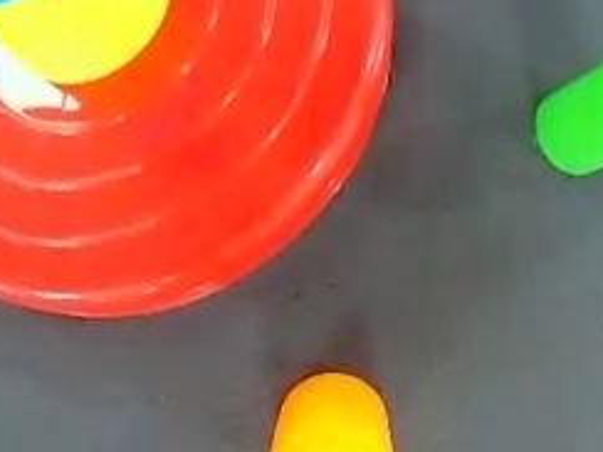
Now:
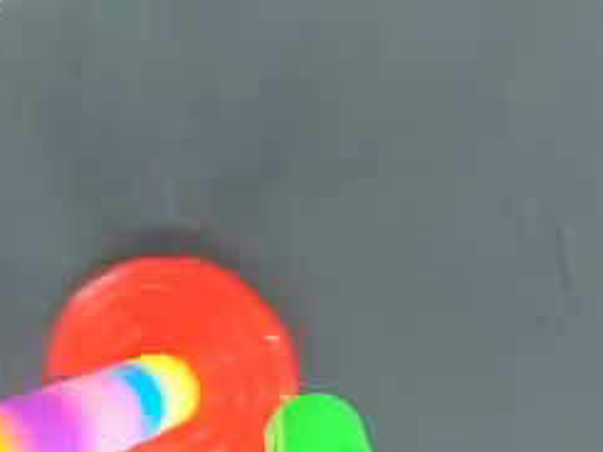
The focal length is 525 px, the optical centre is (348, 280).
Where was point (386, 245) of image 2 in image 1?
out of view
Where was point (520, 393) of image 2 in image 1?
out of view
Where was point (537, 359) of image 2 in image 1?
out of view
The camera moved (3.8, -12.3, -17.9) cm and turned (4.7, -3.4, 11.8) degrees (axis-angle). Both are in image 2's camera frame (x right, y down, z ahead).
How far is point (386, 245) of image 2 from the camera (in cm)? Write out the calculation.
Match in image 1: out of view, so can't triangulate
Depth: about 34.2 cm
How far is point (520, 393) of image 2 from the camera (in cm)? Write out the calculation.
Match in image 1: out of view, so can't triangulate
Depth: about 33.8 cm
